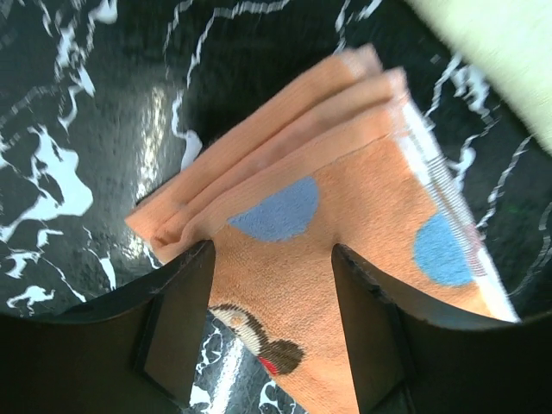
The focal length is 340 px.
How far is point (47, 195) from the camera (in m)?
0.147
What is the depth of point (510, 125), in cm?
15.6
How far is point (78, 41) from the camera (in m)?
0.126
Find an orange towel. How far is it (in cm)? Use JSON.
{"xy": [346, 170], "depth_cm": 13.6}
